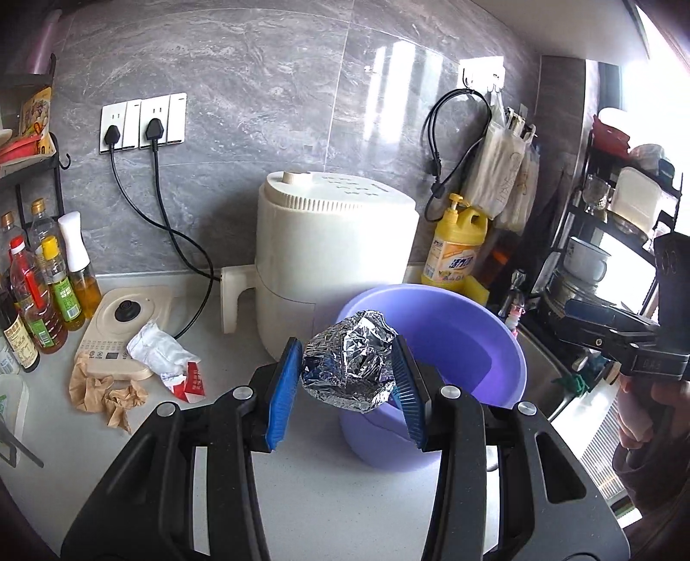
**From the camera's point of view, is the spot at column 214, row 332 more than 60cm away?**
no

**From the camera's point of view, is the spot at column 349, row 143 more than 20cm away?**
yes

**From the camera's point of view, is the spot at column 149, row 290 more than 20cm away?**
yes

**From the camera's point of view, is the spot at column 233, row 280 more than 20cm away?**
yes

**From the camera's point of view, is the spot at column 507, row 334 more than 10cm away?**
yes

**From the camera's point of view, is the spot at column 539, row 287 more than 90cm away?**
no

